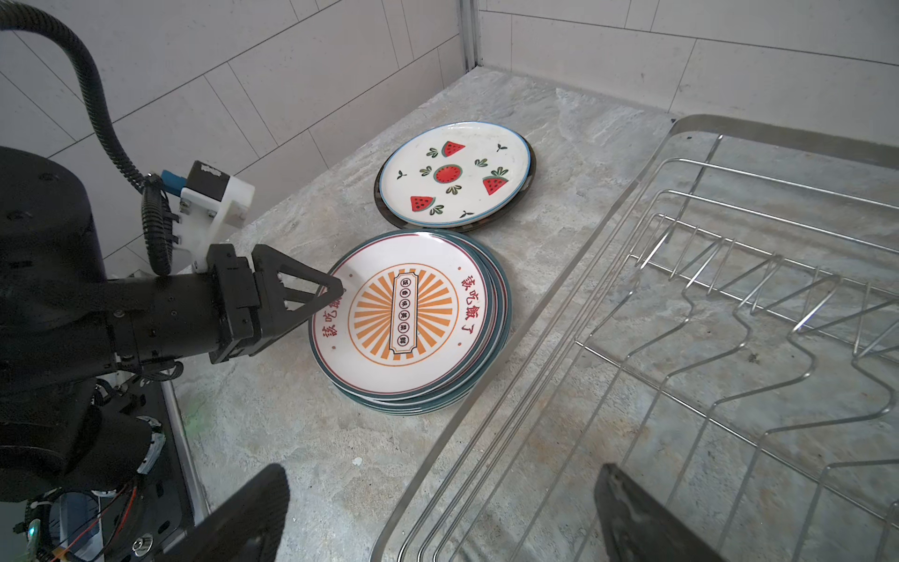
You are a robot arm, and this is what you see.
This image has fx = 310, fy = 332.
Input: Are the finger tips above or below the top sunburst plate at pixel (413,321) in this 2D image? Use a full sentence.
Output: In the 2D image, the finger tips are below the top sunburst plate at pixel (413,321).
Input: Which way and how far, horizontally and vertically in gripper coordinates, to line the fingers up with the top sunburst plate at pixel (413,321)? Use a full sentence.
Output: To center the top sunburst plate at pixel (413,321) on the tool axis, the gripper moves 0.016 m left and 0.071 m down.
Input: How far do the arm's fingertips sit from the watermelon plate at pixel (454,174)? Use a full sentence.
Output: The watermelon plate at pixel (454,174) sits 0.410 m from the gripper's fingertips.
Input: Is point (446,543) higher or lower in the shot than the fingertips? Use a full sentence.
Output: Point (446,543) is lower in the shot.
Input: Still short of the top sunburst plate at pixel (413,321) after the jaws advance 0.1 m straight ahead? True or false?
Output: True.
